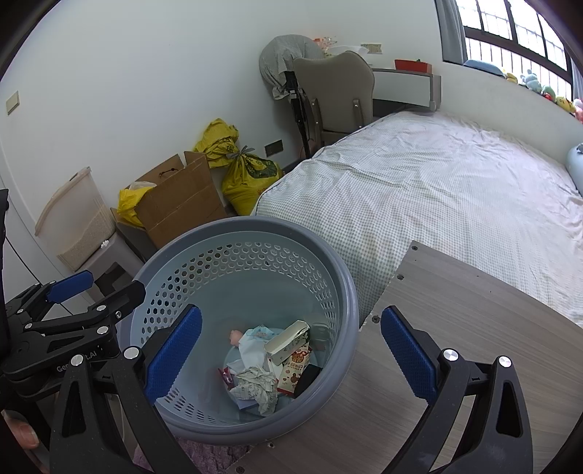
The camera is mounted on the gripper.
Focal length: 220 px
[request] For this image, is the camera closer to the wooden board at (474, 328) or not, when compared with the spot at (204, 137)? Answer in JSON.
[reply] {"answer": true}
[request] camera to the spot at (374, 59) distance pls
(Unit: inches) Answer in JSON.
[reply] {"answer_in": 44.1}
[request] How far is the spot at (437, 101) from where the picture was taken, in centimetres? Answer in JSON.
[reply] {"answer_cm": 96.6}
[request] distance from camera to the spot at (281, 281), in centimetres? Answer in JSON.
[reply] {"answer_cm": 33.3}
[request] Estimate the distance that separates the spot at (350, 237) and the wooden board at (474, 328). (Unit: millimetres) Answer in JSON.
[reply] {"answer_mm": 279}
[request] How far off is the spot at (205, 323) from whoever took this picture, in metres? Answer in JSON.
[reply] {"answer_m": 0.344}
